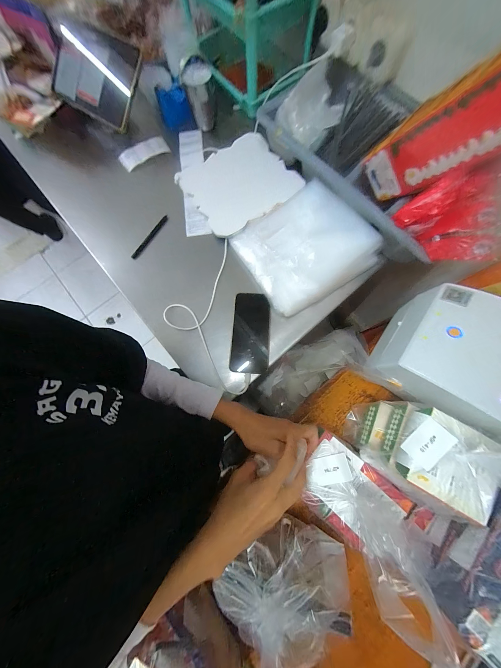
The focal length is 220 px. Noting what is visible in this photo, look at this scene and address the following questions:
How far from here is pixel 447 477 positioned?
0.29 metres

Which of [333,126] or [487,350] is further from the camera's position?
[333,126]

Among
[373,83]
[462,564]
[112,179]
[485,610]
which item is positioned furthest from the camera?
[112,179]

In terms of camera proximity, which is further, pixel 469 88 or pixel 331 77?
pixel 331 77

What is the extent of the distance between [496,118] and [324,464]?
564 mm

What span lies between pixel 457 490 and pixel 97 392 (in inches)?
17.96

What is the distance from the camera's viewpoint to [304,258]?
1.511 feet

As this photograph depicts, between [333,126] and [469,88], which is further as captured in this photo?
[333,126]

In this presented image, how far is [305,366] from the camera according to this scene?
0.56 metres

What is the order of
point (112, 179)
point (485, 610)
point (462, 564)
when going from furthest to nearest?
1. point (112, 179)
2. point (462, 564)
3. point (485, 610)

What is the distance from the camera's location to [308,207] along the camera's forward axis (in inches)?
19.23

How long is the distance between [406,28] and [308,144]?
10.22 inches

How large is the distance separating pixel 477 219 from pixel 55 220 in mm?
2251

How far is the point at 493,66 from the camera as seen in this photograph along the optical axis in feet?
0.92

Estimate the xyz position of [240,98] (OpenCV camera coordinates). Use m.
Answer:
(-0.028, -0.658, 0.614)

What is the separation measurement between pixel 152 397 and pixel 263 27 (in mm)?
857

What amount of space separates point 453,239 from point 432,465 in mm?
367

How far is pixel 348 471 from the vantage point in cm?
36.4

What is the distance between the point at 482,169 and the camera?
1.180 ft

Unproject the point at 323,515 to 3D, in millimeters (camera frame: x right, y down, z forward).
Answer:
(119, 297, 361)

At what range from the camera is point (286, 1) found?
0.50m

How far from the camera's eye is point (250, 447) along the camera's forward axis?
12.19 inches

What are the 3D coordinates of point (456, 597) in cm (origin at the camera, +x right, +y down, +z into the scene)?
(24.4, 31.2, 26.1)
